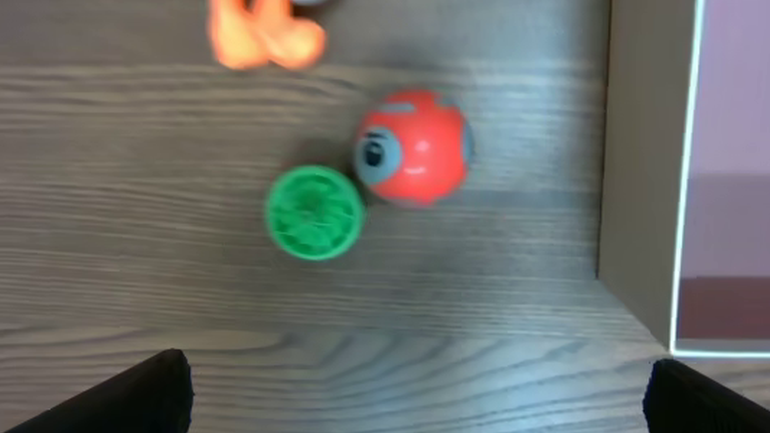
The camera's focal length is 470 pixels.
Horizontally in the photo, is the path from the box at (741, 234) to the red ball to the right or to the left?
Left.
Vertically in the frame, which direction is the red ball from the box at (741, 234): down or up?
Up.
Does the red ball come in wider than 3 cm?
Yes.
